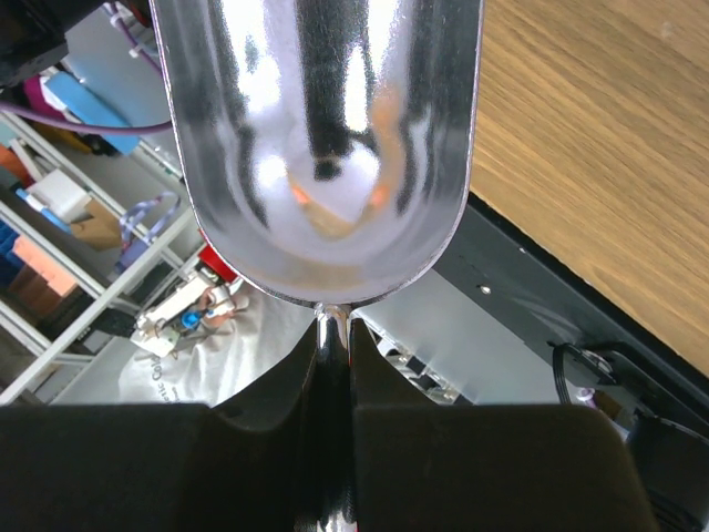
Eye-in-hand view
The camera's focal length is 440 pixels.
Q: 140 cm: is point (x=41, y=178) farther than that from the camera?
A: yes
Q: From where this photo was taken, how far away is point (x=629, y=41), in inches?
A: roughly 5.8 in
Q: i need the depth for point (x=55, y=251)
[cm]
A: roughly 204.2 cm
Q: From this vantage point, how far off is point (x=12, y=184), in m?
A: roughly 2.073 m
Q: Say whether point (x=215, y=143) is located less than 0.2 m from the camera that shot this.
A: yes
